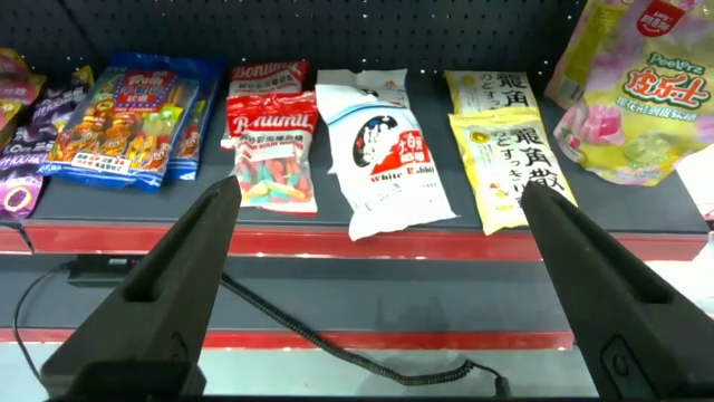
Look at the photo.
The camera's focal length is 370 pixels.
**Question:** With the gripper opened to 19 cm, will the snack bags fit between the fingers?
**Answer:** Yes.

**Question:** If I'm looking through this camera, how far away is the snack bags? Measure in centimetres.
**Answer:** 45.2

